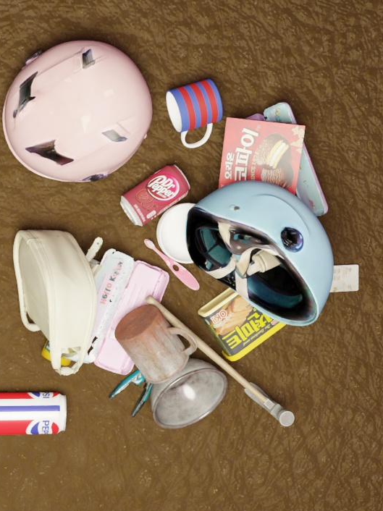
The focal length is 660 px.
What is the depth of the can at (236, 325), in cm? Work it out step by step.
Endpoints: (230, 361), (283, 322)
Physical size ~ 11.9 cm
Apparent size = sqrt((283 - 230)**2 + (361 - 322)**2) = 66 px
Distance = focal length * physical size / apparent size = 660 * 11.9 / 66 = 119.0 cm
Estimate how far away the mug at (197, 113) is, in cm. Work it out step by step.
Endpoints: (184, 85), (202, 145)
Physical size ~ 11.0 cm
Apparent size = sqrt((202 - 184)**2 + (145 - 85)**2) = 63 px
Distance = focal length * physical size / apparent size = 660 * 11.0 / 63 = 115.2 cm
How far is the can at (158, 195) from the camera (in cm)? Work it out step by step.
Endpoints: (126, 215), (185, 175)
Physical size ~ 12.4 cm
Apparent size = sqrt((185 - 126)**2 + (215 - 175)**2) = 71 px
Distance = focal length * physical size / apparent size = 660 * 12.4 / 71 = 115.3 cm
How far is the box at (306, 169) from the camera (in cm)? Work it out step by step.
Endpoints: (265, 109), (328, 209)
Physical size ~ 21.1 cm
Apparent size = sqrt((328 - 265)**2 + (209 - 109)**2) = 118 px
Distance = focal length * physical size / apparent size = 660 * 21.1 / 118 = 118.0 cm
